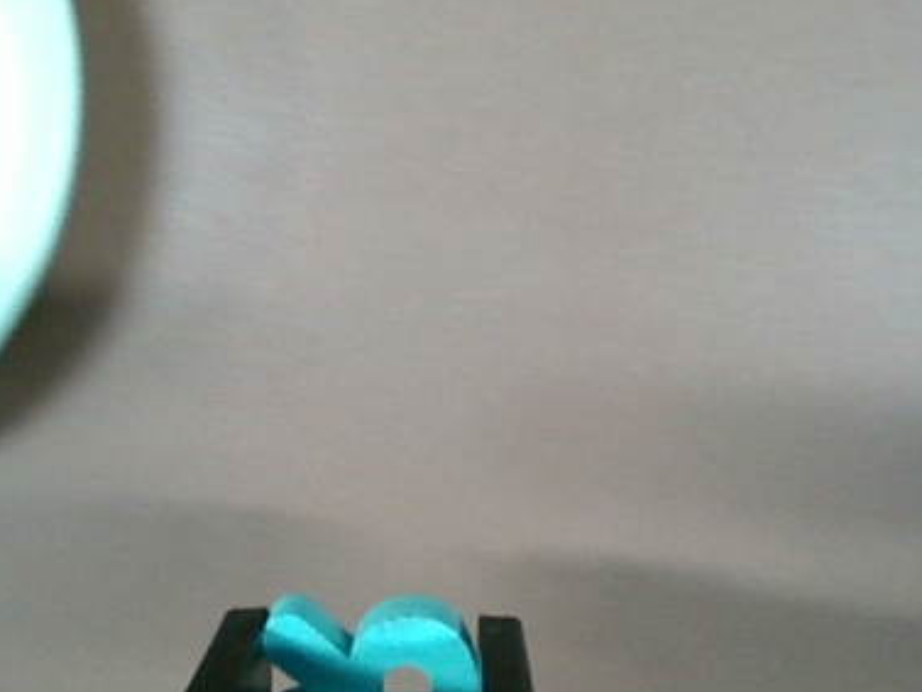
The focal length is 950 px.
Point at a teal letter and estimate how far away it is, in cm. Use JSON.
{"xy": [370, 673], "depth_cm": 14.5}
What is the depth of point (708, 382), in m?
0.241
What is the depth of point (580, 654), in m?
0.248
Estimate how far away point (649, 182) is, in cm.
23.9
